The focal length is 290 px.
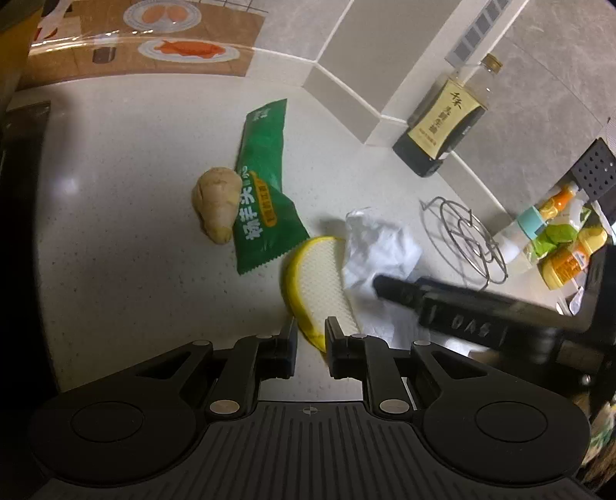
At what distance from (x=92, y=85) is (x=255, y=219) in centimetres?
31.5

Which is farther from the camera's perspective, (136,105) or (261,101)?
(261,101)

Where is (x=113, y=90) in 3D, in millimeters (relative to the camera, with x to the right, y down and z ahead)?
(-250, -211, 260)

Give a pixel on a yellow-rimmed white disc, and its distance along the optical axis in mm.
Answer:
[323, 277], 220 mm

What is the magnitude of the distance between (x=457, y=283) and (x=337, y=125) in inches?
12.55

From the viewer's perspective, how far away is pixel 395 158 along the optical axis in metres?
0.49

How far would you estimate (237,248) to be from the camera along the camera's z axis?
21.3cm

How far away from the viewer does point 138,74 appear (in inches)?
11.87

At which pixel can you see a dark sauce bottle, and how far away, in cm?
(443, 127), 42.1 cm

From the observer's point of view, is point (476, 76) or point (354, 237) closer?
point (354, 237)

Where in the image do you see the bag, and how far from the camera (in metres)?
(377, 245), 0.225 metres

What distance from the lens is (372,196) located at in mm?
361

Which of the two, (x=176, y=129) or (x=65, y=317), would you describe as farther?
(x=176, y=129)

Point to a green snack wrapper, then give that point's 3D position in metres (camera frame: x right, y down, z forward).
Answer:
(266, 199), at (-0.034, -0.045, 0.229)

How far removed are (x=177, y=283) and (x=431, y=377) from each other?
163mm

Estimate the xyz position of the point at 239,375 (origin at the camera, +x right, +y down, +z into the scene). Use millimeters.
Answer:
(-20, 34, 75)

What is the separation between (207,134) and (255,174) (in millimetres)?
100

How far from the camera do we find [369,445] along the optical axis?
48mm

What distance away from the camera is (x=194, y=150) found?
263mm

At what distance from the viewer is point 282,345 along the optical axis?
4.14 inches

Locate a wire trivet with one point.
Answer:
(466, 238)

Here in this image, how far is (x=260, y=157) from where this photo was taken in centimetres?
26.1
